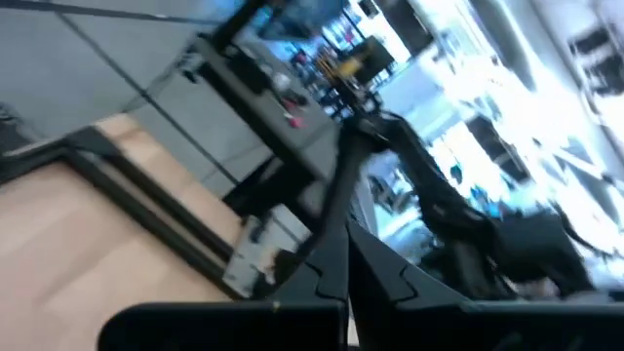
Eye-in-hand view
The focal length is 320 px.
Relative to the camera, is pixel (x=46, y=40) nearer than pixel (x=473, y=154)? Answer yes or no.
Yes.
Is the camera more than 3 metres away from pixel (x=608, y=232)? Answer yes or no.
Yes.
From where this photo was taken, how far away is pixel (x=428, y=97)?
4.09 metres.
